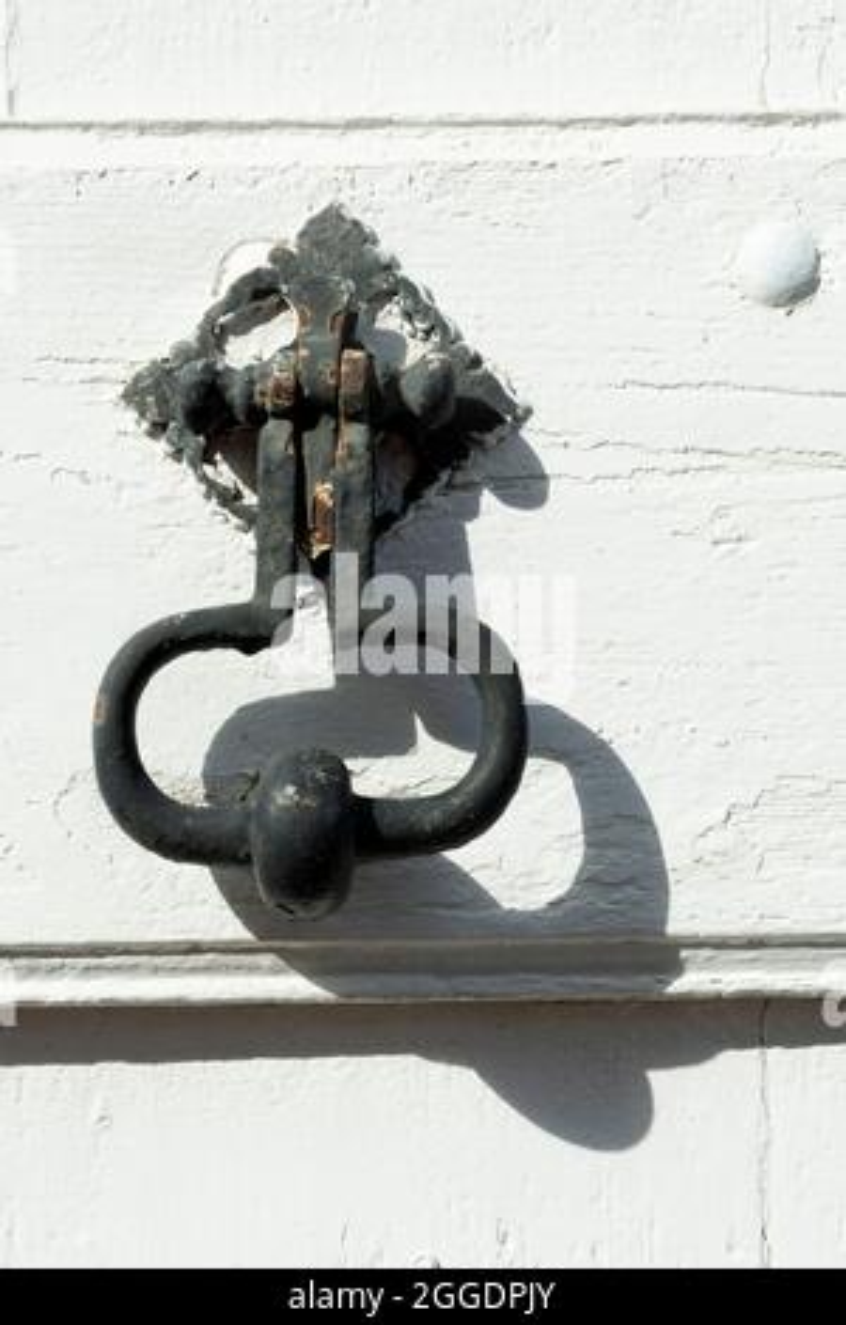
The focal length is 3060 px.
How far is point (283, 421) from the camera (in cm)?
77.4
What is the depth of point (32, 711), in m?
0.798
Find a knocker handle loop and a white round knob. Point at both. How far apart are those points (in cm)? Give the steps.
Knocker handle loop: pixel (308, 525), depth ≈ 77.9 cm
White round knob: pixel (779, 263), depth ≈ 80.1 cm
Offset across the image ≈ 14.1 cm
Depth offset = 80.1 - 77.9 = 2.2 cm
Distance = sqrt(offset across the image^2 + depth offset^2) = sqrt(14.1^2 + 2.2^2) = 14.3 cm
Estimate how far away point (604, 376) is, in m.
0.802
